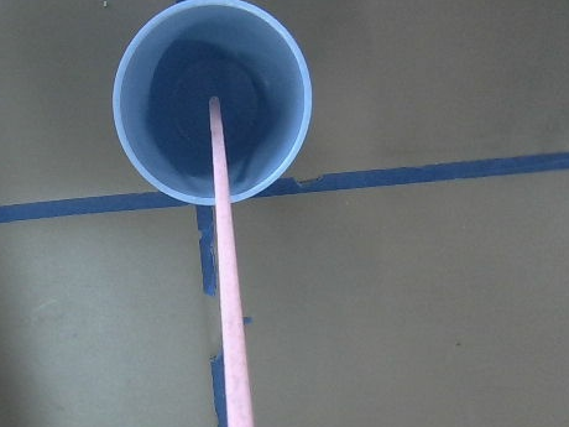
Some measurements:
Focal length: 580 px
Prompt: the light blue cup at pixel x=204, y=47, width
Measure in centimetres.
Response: 7.8

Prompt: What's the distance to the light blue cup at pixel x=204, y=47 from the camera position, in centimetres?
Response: 29.9

